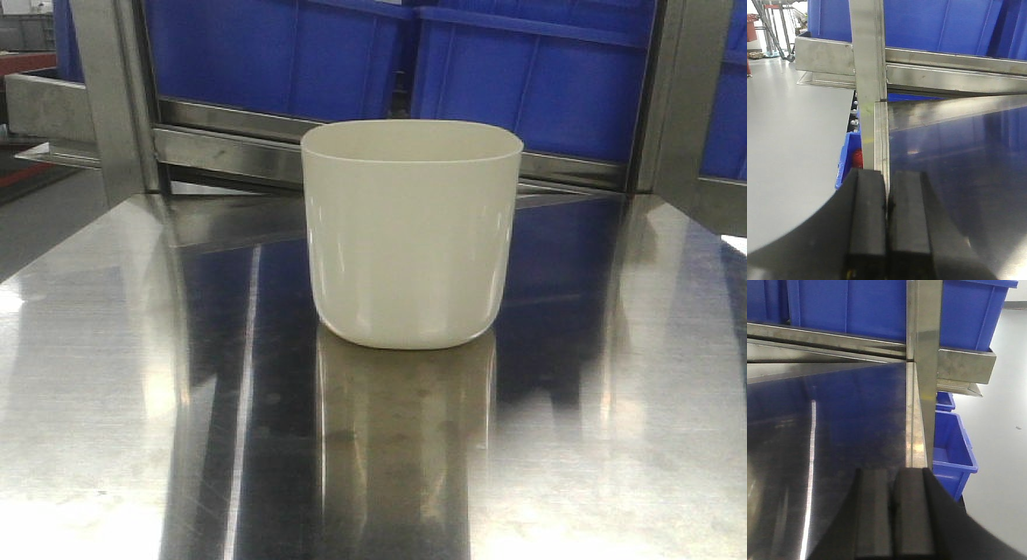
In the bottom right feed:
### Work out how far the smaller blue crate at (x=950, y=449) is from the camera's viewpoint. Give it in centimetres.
approximately 129 cm

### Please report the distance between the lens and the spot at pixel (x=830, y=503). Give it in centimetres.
approximately 26 cm

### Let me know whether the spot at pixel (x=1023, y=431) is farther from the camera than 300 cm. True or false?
false

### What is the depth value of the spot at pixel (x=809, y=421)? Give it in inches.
approximately 15 in

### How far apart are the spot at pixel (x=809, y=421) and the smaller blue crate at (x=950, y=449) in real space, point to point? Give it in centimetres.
approximately 100 cm

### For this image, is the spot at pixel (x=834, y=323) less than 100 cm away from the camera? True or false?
true

